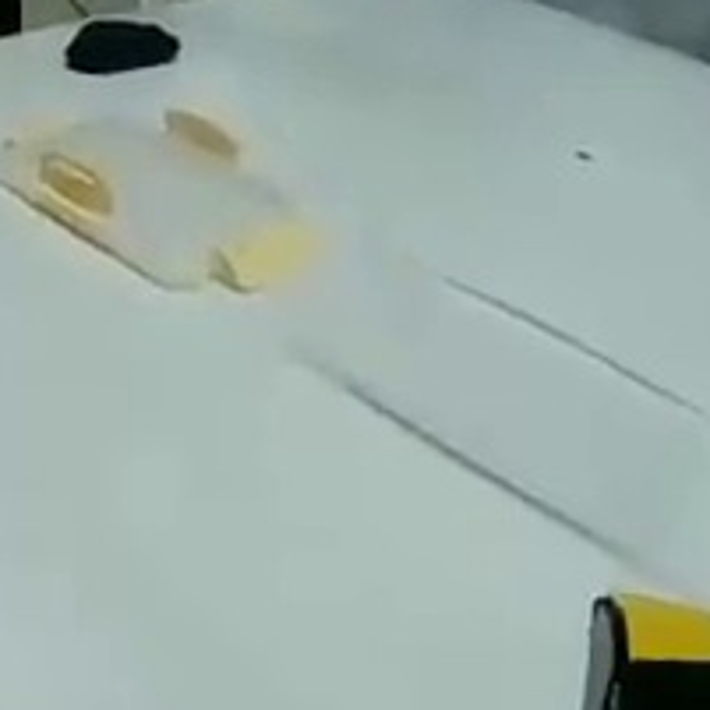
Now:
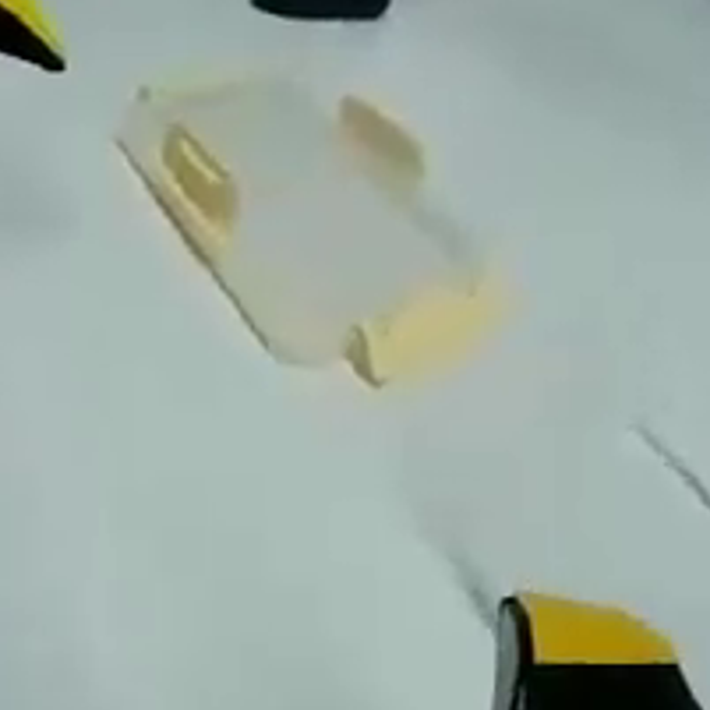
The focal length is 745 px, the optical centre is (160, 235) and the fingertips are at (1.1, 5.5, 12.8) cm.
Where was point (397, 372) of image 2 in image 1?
[261, 281]
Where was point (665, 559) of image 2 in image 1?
[509, 367]
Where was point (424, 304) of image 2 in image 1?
[266, 234]
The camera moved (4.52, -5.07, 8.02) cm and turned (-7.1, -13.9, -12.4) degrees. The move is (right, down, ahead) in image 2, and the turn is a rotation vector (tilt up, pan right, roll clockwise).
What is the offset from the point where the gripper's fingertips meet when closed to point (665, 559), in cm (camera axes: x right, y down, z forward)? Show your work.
In image 1: (509, 367)
Lens distortion: too large to triangulate
Estimated depth ≈ 19.1 cm
Right of the camera ≈ 17.1 cm
Down from the camera ≈ 10.9 cm
From the fingertips = (right, down, depth) - fingertips = (17.1, 10.9, 19.1) - (1.1, 5.5, 12.8) = (16.0, 5.4, 6.3) cm
If I closed now, would that point be between the fingertips? no
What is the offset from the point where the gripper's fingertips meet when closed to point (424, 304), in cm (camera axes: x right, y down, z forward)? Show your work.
In image 1: (266, 234)
Lens distortion: small
Corrected for the turn = (266, 234) rotated by (7.1, 13.9, 12.4) degrees = (469, 183)
Shift in y = 183 - 304 = -121 px
Pixels from centre = 183 - 235 = -52 px
Depth = (focal length · move down - pixels from centre · move ahead) / shift = (745 · (-5.07) - (-52) · 8.02) / (-121) = (-3777.15 - (-417.04)) / (-121) = -3360.11 / (-121) = 27.8 cm
Right of the camera ≈ 10.3 cm
Down from the camera ≈ 2.7 cm
From the fingertips = (right, down, depth) - fingertips = (10.3, 2.7, 27.8) - (1.1, 5.5, 12.8) = (9.2, -2.8, 15.0) cm
If I closed now, would that point be between the fingertips? no
